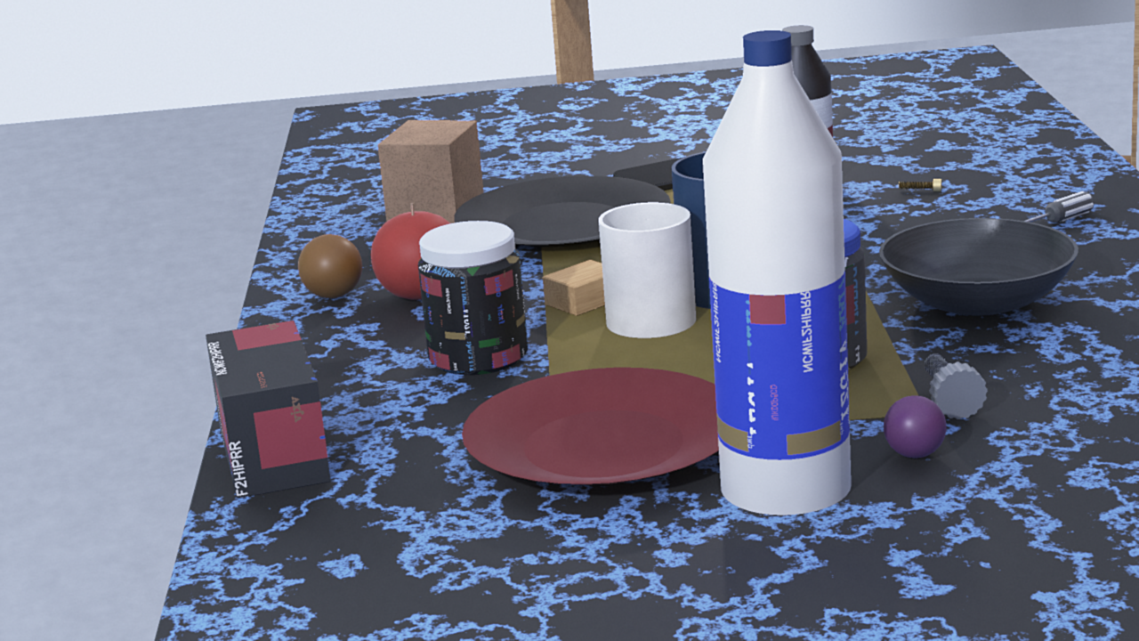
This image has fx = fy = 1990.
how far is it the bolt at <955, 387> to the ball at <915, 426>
0.08 m.
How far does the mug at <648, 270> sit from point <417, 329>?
0.21 m.
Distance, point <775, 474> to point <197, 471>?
2.49 m.
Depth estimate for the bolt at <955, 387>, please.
1.42 m.
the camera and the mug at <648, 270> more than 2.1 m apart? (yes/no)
No.
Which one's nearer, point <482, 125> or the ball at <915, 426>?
The ball at <915, 426>.
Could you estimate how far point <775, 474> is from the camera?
1.30 m.
